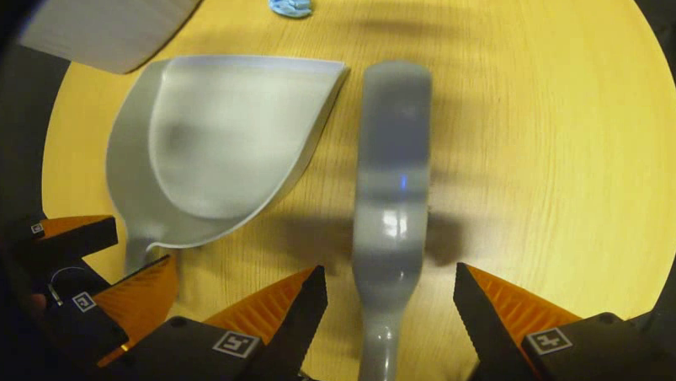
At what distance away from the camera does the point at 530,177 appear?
0.155 meters

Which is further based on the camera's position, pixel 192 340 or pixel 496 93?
pixel 496 93

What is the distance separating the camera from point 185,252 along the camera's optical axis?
21.2cm

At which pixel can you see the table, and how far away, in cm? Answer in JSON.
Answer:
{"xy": [557, 116], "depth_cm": 14.9}

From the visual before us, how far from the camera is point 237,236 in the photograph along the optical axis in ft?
0.657

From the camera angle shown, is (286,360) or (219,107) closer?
(286,360)

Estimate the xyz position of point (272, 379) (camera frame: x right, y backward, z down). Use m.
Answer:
(-0.026, -0.073, 0.074)

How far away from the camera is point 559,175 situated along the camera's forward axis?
0.491 ft

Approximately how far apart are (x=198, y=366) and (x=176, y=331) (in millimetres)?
23

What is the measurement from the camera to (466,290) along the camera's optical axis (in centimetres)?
12.1

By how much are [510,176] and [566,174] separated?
0.049 meters

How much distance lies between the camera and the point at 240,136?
0.201 metres

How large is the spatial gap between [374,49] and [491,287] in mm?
189

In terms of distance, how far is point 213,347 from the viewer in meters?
0.070

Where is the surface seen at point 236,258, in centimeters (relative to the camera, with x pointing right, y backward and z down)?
(-8.0, -20.0, 5.9)

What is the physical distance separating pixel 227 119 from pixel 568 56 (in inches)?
11.33

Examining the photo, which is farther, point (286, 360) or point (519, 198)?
point (519, 198)

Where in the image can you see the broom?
(390, 174)

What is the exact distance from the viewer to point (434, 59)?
0.170 meters
